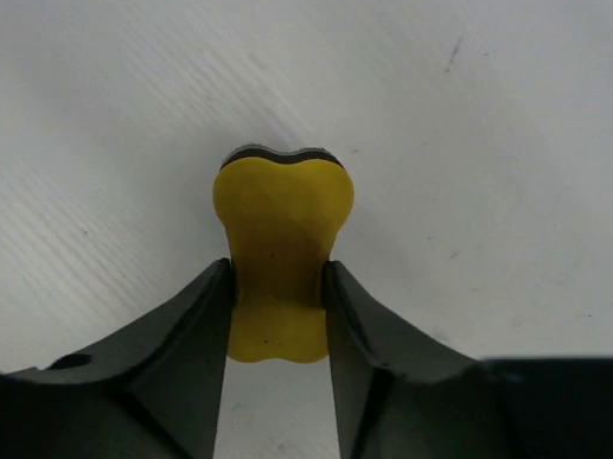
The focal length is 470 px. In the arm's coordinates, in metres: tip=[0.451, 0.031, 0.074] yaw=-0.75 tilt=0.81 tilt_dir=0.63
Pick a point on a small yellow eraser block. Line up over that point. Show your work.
Small yellow eraser block: pixel (282, 211)
Spot straight below the gripper: (279, 271)
Offset right in the image ≈ -0.001 m
Offset up in the image ≈ 0.020 m
Image right, in the arm's axes = (cos(yaw), sin(yaw)) = (cos(-0.75), sin(-0.75)) = (0.732, -0.682)
Image up, in the arm's axes = (-sin(yaw), cos(yaw)) = (0.682, 0.732)
Move = offset right × image right + offset up × image up = -0.001 × (0.732, -0.682) + 0.020 × (0.682, 0.732) = (0.013, 0.015) m
Goal = tip + move = (0.451, 0.031) + (0.013, 0.015) = (0.464, 0.046) m
Length of the move = √(0.013² + 0.015²) = 0.01985 m
Lined up already (within 0.02 m)? 0.01985 < 0.02, so yes
